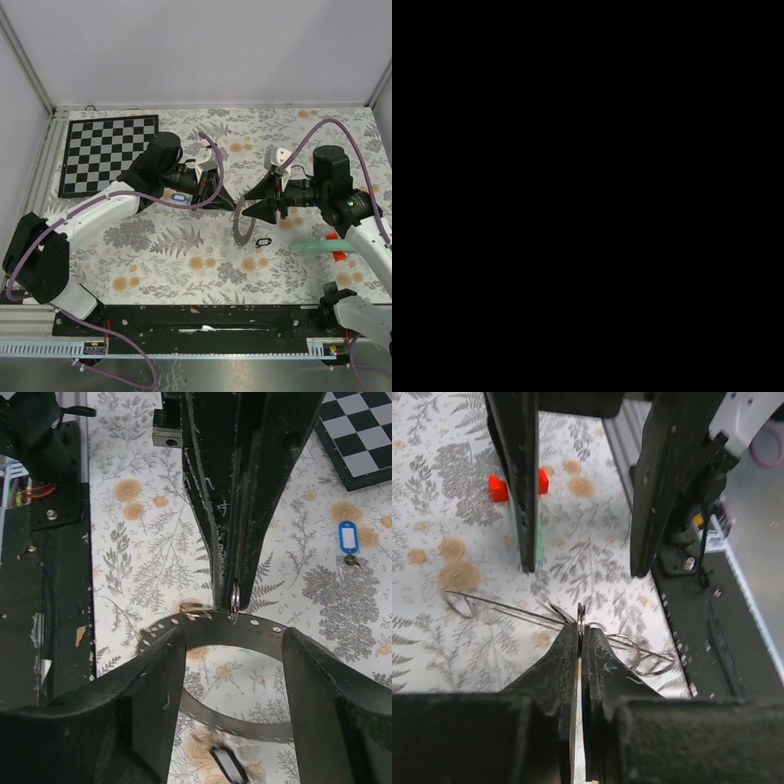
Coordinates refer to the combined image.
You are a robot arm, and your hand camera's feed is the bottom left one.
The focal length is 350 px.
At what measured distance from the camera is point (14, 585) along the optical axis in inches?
18.80

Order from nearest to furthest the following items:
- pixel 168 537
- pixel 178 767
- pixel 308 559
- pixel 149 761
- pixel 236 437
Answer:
pixel 149 761
pixel 236 437
pixel 178 767
pixel 308 559
pixel 168 537

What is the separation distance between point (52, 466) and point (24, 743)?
532 millimetres

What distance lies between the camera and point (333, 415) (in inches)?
19.16

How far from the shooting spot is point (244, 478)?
0.142m

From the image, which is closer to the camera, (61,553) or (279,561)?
(279,561)

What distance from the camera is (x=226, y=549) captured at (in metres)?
0.155

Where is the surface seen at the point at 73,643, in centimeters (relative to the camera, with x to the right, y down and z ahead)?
(-14.3, 6.6, 43.2)

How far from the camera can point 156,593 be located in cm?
44.1

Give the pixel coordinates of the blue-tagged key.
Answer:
[349,539]

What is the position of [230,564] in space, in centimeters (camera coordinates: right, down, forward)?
(1.6, -1.0, 15.8)

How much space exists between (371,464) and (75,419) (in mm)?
467

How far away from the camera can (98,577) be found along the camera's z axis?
46.5cm

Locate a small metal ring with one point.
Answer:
[235, 606]

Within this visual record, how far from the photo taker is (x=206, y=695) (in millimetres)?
379

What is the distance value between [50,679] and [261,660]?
24.0 cm

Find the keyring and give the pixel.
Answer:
(245, 627)

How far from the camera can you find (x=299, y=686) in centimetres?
10.8

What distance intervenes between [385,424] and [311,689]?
50.5 cm
